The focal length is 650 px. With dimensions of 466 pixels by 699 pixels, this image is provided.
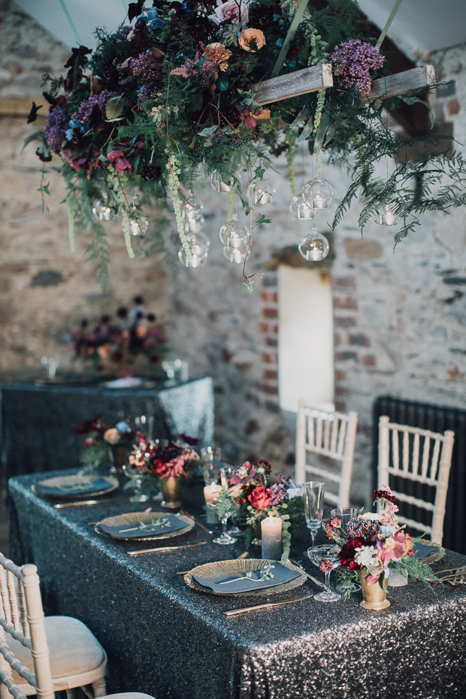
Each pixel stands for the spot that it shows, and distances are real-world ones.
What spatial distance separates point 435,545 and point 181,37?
1495 millimetres

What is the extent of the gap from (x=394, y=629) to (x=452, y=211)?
6.66 ft

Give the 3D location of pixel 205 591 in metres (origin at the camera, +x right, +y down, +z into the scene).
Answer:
(-0.07, 0.58, 1.54)

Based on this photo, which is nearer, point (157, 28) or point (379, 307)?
point (157, 28)

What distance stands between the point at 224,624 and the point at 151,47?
4.55 ft

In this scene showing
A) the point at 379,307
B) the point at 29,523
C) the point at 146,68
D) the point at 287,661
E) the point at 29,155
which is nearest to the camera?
the point at 287,661

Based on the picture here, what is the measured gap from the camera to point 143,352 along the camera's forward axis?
4.41 metres

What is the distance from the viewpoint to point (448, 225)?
294 centimetres

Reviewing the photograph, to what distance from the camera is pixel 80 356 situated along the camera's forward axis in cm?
455

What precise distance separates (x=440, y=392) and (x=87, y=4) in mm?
2294

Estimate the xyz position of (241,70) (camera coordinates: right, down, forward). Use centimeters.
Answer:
(2, -67, 156)

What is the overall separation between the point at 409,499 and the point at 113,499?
1077 mm

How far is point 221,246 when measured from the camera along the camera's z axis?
445 cm

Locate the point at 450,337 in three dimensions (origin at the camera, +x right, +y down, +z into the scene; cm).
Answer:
(101, -6, 301)

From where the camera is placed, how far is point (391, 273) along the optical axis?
3271mm

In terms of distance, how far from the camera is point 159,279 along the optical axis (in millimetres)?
5055

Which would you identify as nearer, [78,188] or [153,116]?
[153,116]

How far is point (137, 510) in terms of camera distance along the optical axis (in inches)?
86.0

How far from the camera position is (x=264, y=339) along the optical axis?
13.6 feet

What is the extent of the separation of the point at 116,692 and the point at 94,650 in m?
0.16

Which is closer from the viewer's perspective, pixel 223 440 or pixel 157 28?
pixel 157 28

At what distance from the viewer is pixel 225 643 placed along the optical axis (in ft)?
4.39

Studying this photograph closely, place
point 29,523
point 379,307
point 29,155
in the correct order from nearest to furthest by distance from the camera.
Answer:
point 29,523, point 379,307, point 29,155
